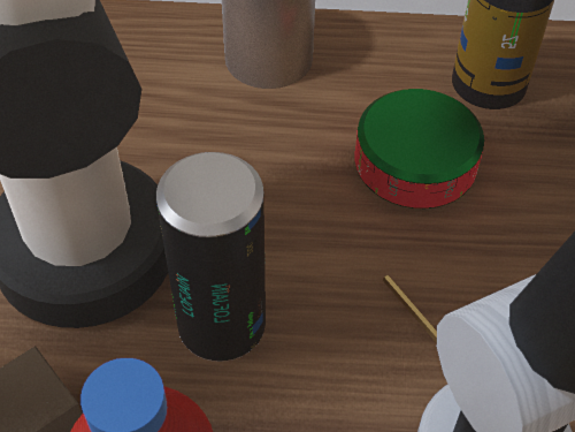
I want to know how far the bottle at (510, 5) is from the camera.
(A) 104.8 cm
(B) 59.3 cm
=> (B) 59.3 cm
I'm trying to figure out if the point at (461, 112) or the block at (25, 412) is closer to the camera. Which?
(A) the block at (25, 412)
(B) the point at (461, 112)
=> (A) the block at (25, 412)
If you measured straight from the bottle at (510, 5) to the point at (199, 307) with a ruler, what would you get?
(A) 16.0 cm
(B) 28.6 cm
(C) 51.1 cm
=> (B) 28.6 cm
closer one? the point at (122, 340) / the point at (144, 430)
(A) the point at (144, 430)
(B) the point at (122, 340)
=> (A) the point at (144, 430)
Work out how far the mug at (268, 5) is from the camera's viewpoint.
(A) 404.7 cm
(B) 216.0 cm
(C) 115.3 cm
(D) 61.6 cm
=> (D) 61.6 cm
Figure out whether the point at (199, 307) or the point at (449, 158) is nearer the camera.
(A) the point at (449, 158)
(B) the point at (199, 307)
=> (B) the point at (199, 307)
what's the real distance the mug at (268, 5) to the point at (122, 340)
(A) 6.3 cm
(B) 12.3 cm
(C) 24.2 cm
=> (C) 24.2 cm
How far is the block at (25, 412) to the point at (144, 430)?
(A) 67.0 cm
(B) 16.8 cm
(C) 33.6 cm
(D) 133.7 cm
=> (B) 16.8 cm
